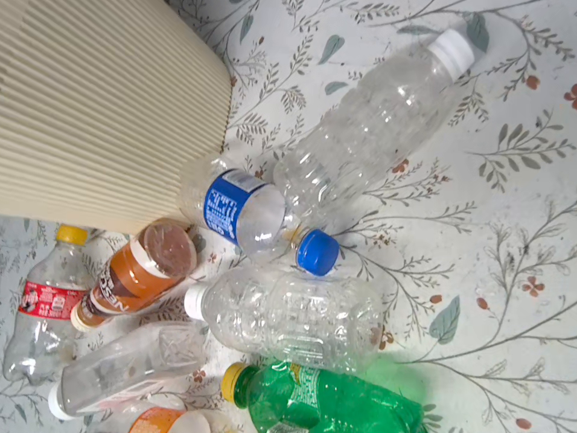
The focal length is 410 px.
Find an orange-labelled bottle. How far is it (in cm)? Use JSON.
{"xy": [154, 260], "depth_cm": 35.2}
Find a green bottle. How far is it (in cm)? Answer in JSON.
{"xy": [347, 429], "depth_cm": 25.9}
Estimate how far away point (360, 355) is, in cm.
26.6
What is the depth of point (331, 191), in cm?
29.2
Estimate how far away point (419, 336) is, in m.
0.291
